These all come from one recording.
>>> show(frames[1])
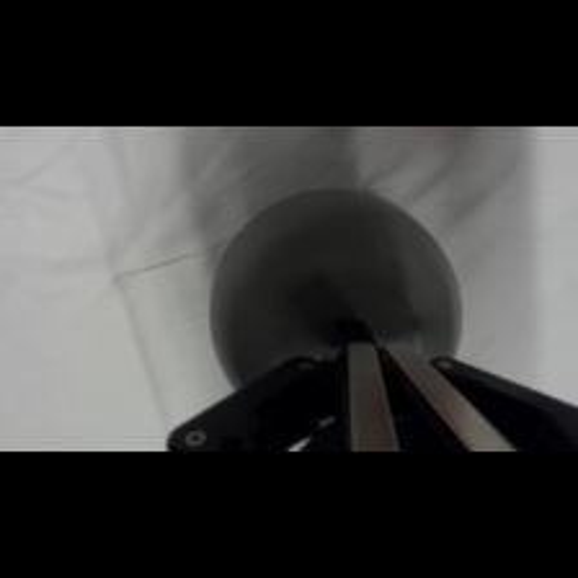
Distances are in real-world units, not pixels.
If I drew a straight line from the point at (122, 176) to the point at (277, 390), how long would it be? Looks like 188 mm.
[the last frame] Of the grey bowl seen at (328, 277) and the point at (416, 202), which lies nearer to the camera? Pretty sure it's the grey bowl seen at (328, 277).
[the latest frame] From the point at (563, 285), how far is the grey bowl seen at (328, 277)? Close to 197 mm.
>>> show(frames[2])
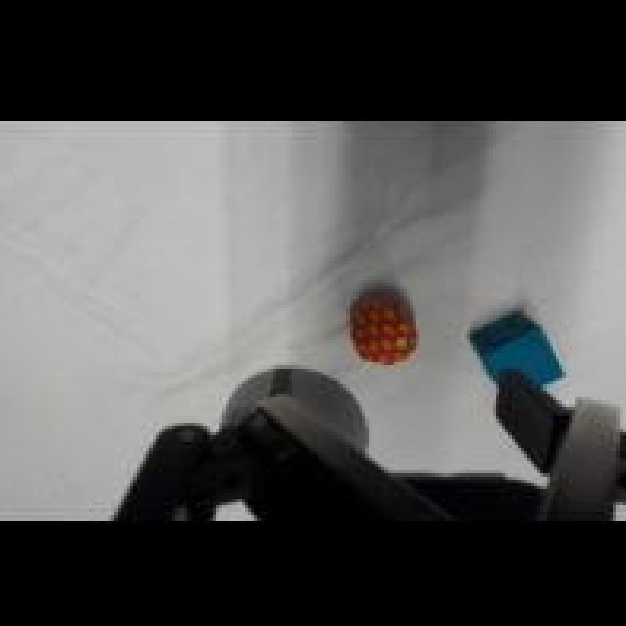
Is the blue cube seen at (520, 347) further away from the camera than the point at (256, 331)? no
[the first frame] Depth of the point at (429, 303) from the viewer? Roughly 178 mm.
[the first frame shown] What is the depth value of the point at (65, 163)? I'd say 204 mm.
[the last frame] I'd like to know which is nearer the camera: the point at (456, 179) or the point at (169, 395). I'd say the point at (456, 179).
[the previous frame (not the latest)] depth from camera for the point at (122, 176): Estimated at 207 mm.
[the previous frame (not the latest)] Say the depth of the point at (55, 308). About 227 mm.
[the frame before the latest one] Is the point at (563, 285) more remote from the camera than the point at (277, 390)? yes
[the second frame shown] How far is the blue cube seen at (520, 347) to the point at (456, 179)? About 168 mm, straight-line.
